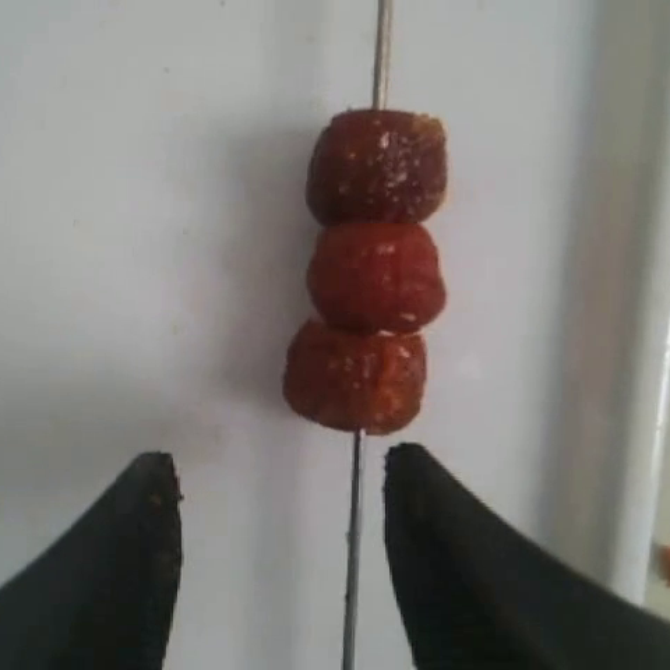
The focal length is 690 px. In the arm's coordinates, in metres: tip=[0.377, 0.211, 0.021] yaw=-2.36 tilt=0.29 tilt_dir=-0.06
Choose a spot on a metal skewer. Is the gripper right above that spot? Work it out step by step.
Metal skewer: at (348, 617)
Where the gripper would land: (303, 435)
Gap right in the picture ≈ 0.011 m
Gap up in the picture ≈ -0.040 m
Picture right, in the arm's axes = (cos(yaw), sin(yaw)) = (cos(-2.36), sin(-2.36)) = (-0.710, -0.704)
Picture up, in the arm's axes = (-sin(yaw), cos(yaw)) = (0.704, -0.710)
Move = gap right * picture right + gap up * picture up = 0.011 * (-0.710, -0.704) + (-0.040) * (0.704, -0.710) = (-0.036, 0.021) m
Goal = tip + move = (0.377, 0.211) + (-0.036, 0.021) = (0.341, 0.232) m
Distance to move = sqrt((-0.036)^2 + 0.021^2) = 0.042 m
Lined up (within 0.02 m)? 0.042 >= 0.02, so no
